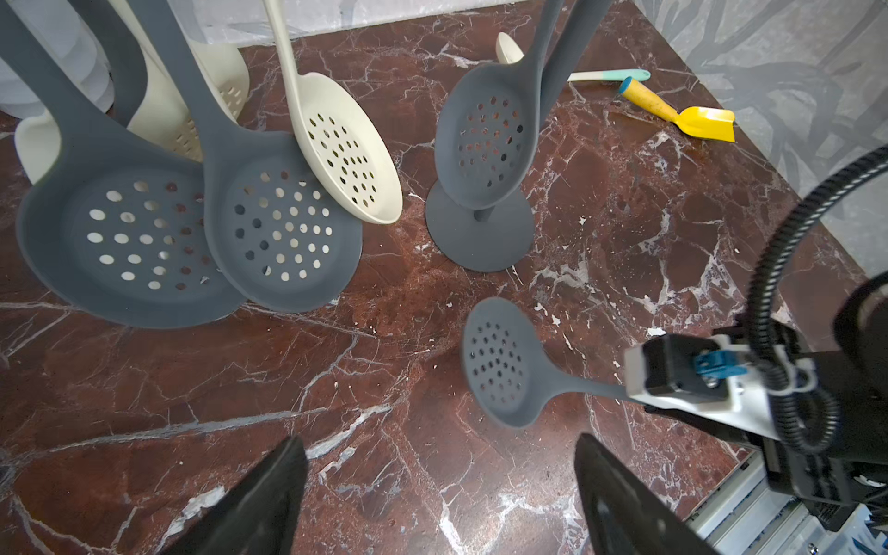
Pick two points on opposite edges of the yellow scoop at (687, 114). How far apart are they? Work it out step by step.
Actual size ≈ 19.7 cm
Opposite edges: (619, 92), (733, 130)
Size in the image = sqrt((733 - 619)^2 + (130 - 92)^2) = 120 px
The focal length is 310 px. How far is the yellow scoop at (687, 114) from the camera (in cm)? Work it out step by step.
Distance = focal length * actual size / size in the image = 310 * 19.7 / 120 = 50.9 cm
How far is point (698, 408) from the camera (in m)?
0.178
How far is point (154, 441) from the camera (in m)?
0.262
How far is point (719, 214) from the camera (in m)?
0.471
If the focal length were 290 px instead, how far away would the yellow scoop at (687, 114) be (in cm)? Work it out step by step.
Distance = focal length * actual size / size in the image = 290 * 19.7 / 120 = 47.6 cm
